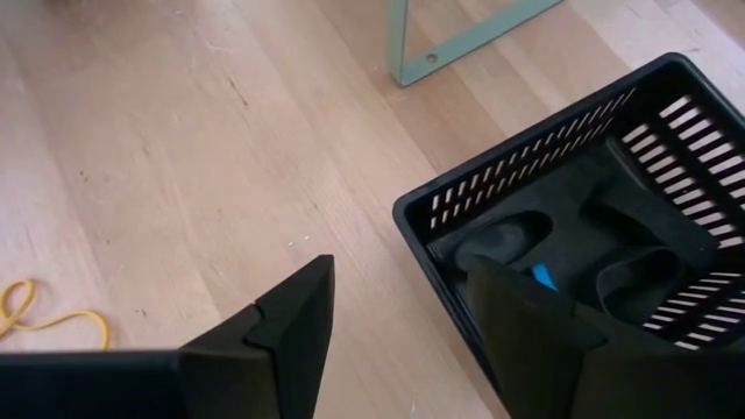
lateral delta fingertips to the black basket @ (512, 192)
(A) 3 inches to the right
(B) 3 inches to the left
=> (A) 3 inches to the right
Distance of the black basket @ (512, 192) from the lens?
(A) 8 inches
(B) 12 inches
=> (A) 8 inches
